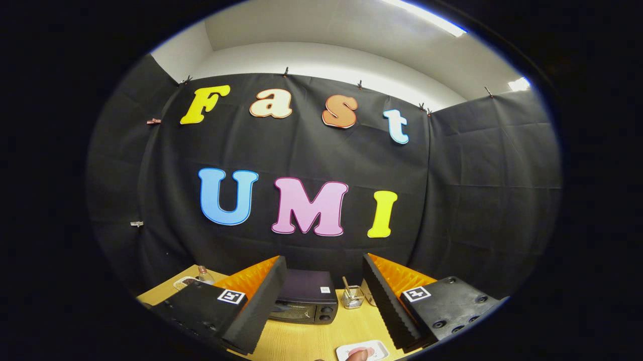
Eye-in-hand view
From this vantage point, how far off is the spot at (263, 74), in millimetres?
686 mm
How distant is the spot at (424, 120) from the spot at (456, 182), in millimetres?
541 mm
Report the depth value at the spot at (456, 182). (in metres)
0.730 m
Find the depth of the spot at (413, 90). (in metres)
0.945 m
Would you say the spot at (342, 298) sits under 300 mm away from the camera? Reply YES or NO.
NO
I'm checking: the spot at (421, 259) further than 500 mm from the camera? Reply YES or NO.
YES
